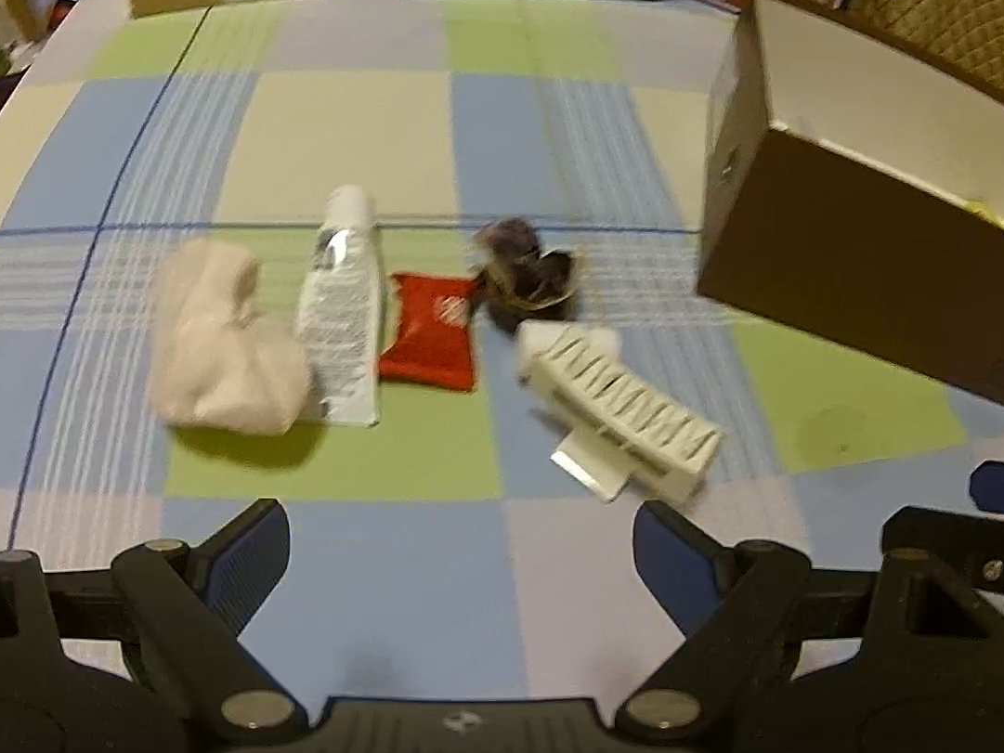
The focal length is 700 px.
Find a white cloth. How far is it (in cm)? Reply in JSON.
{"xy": [230, 366], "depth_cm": 26.5}
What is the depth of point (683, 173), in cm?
46.2
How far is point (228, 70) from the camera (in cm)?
48.5
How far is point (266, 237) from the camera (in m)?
0.382
